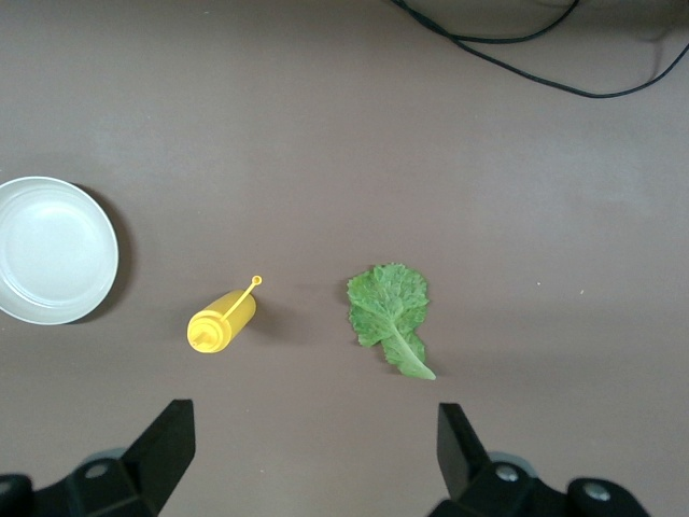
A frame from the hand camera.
Query: What depth would a depth sensor at the camera report for the point at column 19, row 32?
Result: 54.1 cm
Query: Estimate depth: the point at column 551, row 114.
Result: 56.4 cm
Query: Could you tell me how far apart the point at column 191, row 414 and the point at column 476, row 486 really are?
Result: 10.0 cm
Query: Need the farther of the point at column 191, row 414 and the point at column 118, row 459 from the camera.
Result: The point at column 191, row 414
Query: The point at column 476, row 486 is how far from the camera?
Result: 10.0 cm
